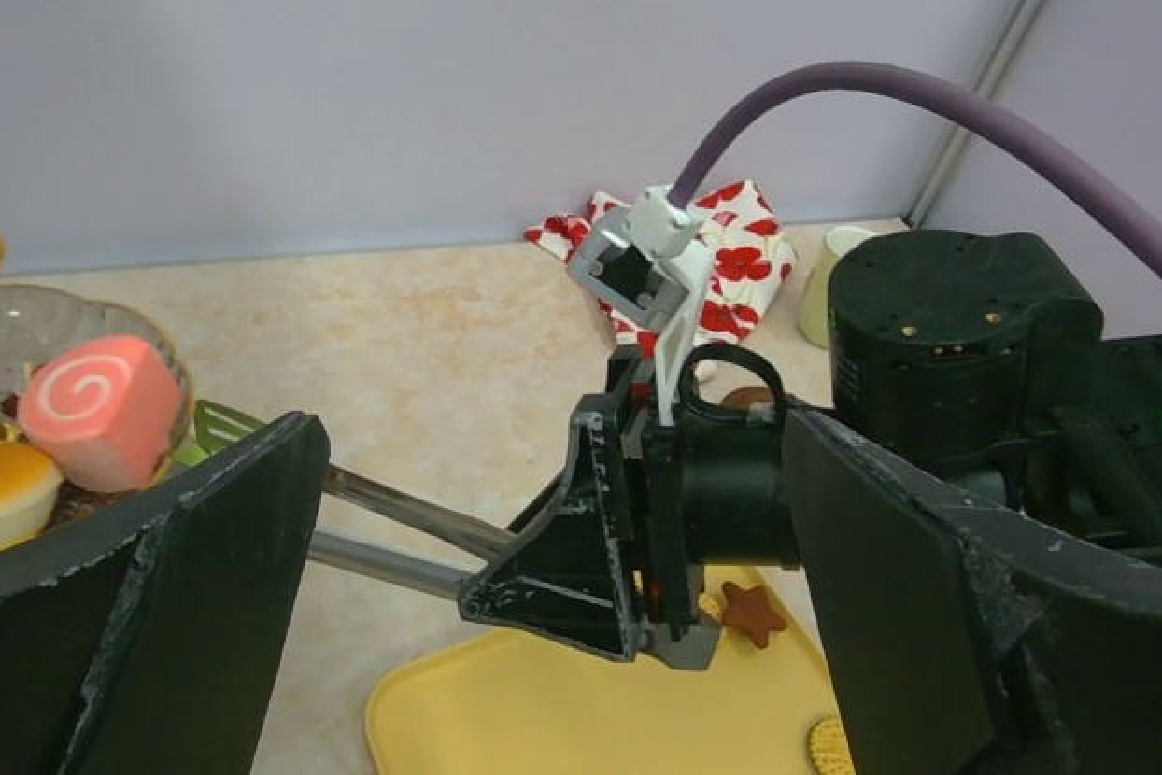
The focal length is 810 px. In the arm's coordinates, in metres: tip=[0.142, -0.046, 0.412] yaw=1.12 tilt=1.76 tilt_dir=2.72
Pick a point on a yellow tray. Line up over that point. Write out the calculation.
Yellow tray: pixel (507, 704)
Spot straight below the gripper: below the image
Offset right in the image: about 0.034 m
Offset up in the image: about 0.144 m
Image right, in the arm's axes = (cos(yaw), sin(yaw)) = (cos(1.12), sin(1.12)) = (0.436, 0.900)
Image up, in the arm's axes = (-sin(yaw), cos(yaw)) = (-0.900, 0.436)
Move = offset right * image right + offset up * image up = 0.034 * (0.436, 0.900) + 0.144 * (-0.900, 0.436) = (-0.115, 0.093) m
New position = tip + move = (0.142, -0.046) + (-0.115, 0.093) = (0.027, 0.047) m
Distance to move = sqrt((-0.115)^2 + 0.093^2) = 0.148 m
Already lined up (within 0.02 m)? 0.148 >= 0.02, so no
